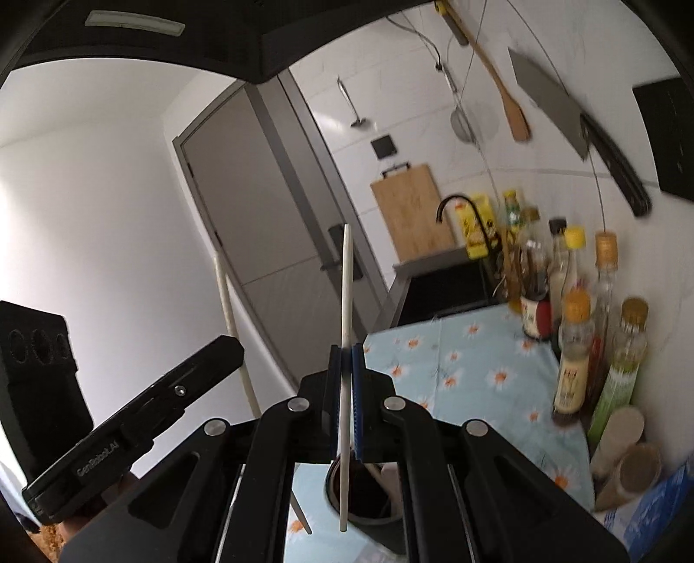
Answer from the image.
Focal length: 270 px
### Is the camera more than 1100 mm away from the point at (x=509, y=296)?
Nope.

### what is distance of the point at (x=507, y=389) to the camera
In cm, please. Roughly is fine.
37 cm.

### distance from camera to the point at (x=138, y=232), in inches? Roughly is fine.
43 in.

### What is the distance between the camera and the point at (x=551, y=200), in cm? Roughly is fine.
37 cm.

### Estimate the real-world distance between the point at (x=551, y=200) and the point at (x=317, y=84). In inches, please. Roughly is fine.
42 in.

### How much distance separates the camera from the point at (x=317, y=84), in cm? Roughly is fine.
93 cm.

